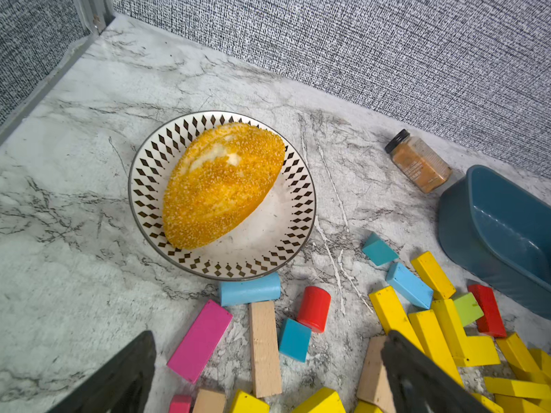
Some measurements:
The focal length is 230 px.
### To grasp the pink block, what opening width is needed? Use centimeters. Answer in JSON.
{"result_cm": 2.8}

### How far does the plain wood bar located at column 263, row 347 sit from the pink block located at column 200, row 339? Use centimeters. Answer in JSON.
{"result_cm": 5.9}

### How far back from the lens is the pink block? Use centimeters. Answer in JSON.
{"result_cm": 20.5}

